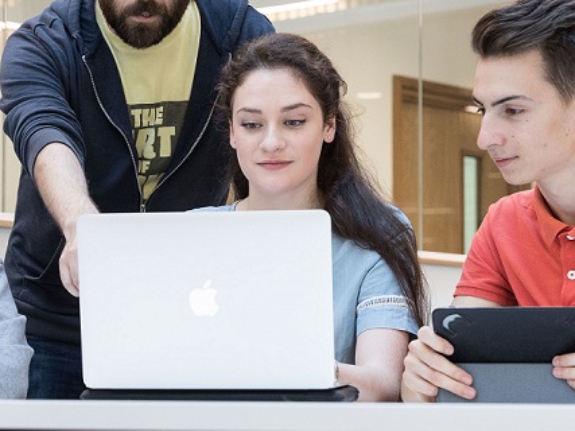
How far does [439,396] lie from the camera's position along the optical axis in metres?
1.54

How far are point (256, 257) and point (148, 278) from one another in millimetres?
122

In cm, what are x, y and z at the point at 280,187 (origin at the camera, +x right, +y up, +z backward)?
(-1, 4, -215)

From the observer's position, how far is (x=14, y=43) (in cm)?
251

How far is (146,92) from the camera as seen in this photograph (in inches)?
97.1

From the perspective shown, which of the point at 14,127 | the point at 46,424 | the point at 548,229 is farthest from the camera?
the point at 14,127

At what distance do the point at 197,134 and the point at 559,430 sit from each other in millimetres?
1382

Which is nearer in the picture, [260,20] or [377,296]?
[377,296]

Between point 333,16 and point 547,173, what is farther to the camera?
point 333,16

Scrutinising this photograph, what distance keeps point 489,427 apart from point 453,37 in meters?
4.36

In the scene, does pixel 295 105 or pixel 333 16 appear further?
pixel 333 16

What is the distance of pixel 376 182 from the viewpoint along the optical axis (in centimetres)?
231

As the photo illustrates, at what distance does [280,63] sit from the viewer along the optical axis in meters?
2.22

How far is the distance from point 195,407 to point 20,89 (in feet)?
4.25

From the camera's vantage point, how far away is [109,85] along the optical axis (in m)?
2.44

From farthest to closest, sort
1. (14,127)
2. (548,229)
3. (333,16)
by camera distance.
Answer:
(333,16), (14,127), (548,229)

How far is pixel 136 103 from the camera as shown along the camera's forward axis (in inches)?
96.8

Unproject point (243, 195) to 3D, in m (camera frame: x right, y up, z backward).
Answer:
(-0.08, 0.03, -2.29)

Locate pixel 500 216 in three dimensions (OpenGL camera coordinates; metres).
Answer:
(0.33, 0.00, -2.05)

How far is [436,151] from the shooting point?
5.38 m

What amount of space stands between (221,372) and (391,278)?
2.20ft

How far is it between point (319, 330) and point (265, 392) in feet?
0.30

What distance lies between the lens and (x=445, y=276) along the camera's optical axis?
4897mm
